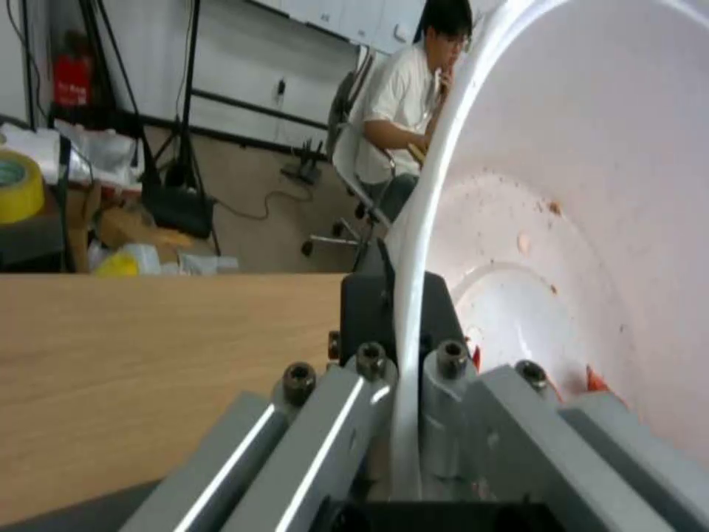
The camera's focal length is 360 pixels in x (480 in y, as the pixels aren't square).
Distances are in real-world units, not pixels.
<question>Give me the direct distance from the spot at 17,420 to the spot at 120,239.</question>
<answer>1.36 m</answer>
<question>Distance from the spot at 211,44 to the spot at 364,30?</question>
<answer>1.16 m</answer>
<question>Camera distance of the spot at 17,420?</question>
<answer>0.36 m</answer>
